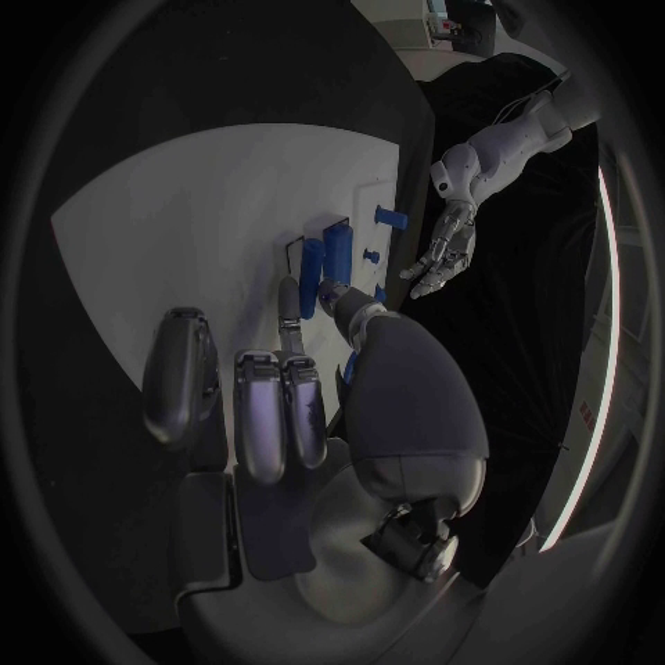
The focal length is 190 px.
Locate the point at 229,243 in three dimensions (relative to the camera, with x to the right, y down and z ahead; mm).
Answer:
(-59, -42, 98)

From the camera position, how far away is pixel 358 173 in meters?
0.181

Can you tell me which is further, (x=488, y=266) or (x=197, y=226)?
(x=488, y=266)

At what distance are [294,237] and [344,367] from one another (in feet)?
0.770

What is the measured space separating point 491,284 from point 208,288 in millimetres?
846

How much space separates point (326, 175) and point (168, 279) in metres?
0.140

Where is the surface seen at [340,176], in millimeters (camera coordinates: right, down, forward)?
(12, -122, 159)

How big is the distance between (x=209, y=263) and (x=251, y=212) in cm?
3.7

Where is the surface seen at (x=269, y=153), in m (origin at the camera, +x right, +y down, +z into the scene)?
(-0.038, -0.093, 0.096)

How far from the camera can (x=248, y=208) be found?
10.0 centimetres

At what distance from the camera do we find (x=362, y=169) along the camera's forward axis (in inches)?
7.25

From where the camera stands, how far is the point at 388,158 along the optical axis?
229mm

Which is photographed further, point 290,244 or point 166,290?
point 290,244

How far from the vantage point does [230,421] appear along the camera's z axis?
0.452 feet

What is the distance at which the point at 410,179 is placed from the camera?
35.0cm

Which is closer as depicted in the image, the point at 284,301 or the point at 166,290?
the point at 166,290

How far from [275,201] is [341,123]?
0.101 m

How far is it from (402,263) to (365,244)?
0.317 metres

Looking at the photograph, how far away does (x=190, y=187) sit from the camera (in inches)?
2.67

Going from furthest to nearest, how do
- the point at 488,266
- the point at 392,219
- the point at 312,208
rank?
1. the point at 488,266
2. the point at 392,219
3. the point at 312,208

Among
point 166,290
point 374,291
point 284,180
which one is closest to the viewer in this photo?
point 166,290

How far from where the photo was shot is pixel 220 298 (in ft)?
0.343

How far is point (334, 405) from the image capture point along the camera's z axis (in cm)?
36.7
